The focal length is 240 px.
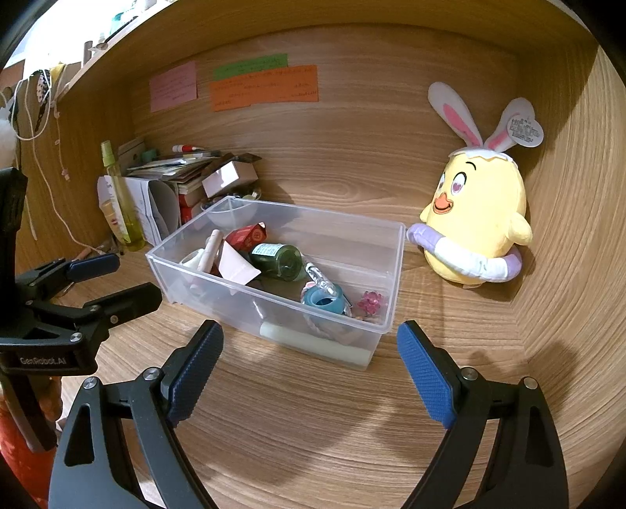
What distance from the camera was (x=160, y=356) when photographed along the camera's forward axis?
0.689 ft

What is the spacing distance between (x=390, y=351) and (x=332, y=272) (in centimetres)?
13.2

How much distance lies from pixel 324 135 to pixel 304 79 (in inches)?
3.99

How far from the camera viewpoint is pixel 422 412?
161mm

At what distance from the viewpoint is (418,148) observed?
0.315m

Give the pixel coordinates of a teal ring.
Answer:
(322, 299)

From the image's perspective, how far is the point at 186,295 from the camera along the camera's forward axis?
24.8 centimetres

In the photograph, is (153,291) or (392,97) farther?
(392,97)

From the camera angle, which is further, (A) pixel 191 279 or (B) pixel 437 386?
(A) pixel 191 279

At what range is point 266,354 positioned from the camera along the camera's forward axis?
8.67 inches

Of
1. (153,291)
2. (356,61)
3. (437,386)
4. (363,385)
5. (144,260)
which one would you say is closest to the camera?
(437,386)

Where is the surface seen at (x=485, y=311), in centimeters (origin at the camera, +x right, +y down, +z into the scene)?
(22.4, 6.6, 24.1)

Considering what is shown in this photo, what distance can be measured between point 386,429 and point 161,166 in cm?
47.8

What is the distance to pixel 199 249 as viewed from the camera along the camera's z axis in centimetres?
27.8

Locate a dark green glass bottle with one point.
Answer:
[280,260]

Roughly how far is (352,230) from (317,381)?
18.3 centimetres

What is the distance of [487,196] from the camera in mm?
199

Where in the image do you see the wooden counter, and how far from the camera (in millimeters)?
[313, 430], 158 millimeters

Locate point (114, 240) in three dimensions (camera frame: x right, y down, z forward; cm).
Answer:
(-42.1, -4.3, 40.0)

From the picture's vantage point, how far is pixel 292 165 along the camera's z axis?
396 millimetres
